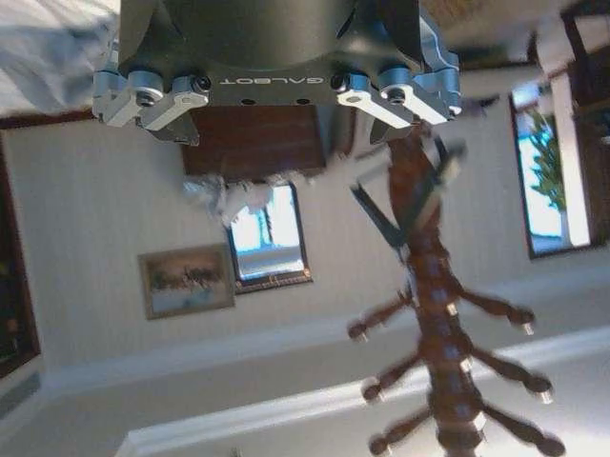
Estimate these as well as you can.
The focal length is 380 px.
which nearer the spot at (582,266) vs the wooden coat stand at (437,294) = wooden coat stand at (437,294)
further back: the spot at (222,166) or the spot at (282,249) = spot at (282,249)
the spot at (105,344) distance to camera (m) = 3.47
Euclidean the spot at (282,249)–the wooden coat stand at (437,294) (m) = 3.07
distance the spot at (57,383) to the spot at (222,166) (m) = 2.53
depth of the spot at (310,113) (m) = 3.15
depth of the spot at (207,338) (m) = 3.59
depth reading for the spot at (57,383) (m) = 3.42
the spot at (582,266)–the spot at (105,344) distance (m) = 4.98
